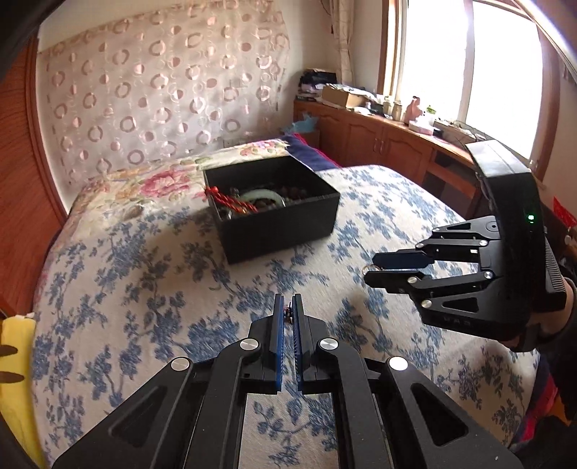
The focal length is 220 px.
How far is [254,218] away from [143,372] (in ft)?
0.550

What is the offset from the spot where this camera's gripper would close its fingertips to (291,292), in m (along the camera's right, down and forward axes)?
(0.004, 0.008, 0.071)

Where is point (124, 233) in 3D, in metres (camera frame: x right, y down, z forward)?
(-0.232, -0.017, 0.251)

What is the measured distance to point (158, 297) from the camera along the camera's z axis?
0.186 meters

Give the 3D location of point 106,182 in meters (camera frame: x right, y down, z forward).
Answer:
(-1.028, -0.358, 0.904)

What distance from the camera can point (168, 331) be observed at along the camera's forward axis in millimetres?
162

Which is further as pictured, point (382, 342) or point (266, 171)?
point (266, 171)

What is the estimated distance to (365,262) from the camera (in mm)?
232

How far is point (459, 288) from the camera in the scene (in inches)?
4.75

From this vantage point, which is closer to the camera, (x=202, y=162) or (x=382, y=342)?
(x=382, y=342)

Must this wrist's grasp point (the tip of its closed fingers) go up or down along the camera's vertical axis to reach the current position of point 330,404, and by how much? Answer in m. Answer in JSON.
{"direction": "down", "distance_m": 0.079}

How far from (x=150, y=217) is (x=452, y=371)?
0.406 m

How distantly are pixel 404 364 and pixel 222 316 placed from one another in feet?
0.501

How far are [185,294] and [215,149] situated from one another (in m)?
2.041

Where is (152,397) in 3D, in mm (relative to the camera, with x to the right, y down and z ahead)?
(-43, 48, 48)

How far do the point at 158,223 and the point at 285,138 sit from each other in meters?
1.333

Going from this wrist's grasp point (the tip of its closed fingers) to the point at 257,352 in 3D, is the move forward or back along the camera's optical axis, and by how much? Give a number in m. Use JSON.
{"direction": "back", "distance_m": 0.055}

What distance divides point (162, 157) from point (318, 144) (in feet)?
4.667

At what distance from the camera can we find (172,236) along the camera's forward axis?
251 mm

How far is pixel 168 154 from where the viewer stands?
1.674m

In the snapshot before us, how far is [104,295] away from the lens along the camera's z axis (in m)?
0.177

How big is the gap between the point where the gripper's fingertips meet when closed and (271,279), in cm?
8.2

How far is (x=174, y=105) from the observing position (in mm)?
1422

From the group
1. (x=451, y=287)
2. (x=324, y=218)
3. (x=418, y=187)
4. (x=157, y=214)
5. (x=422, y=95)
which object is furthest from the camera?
(x=422, y=95)

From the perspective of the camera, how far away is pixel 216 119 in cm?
170.8

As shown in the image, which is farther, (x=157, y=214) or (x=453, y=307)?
(x=157, y=214)

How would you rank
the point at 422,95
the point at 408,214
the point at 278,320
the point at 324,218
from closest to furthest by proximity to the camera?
the point at 278,320 < the point at 324,218 < the point at 408,214 < the point at 422,95
